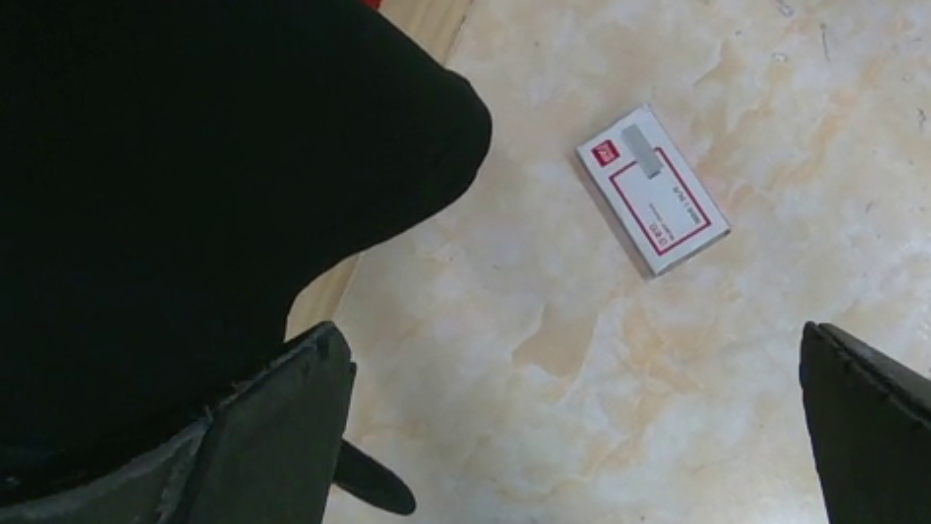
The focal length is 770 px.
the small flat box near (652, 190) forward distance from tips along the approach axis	0.15 m
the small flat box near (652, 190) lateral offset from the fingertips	right 0.03 m
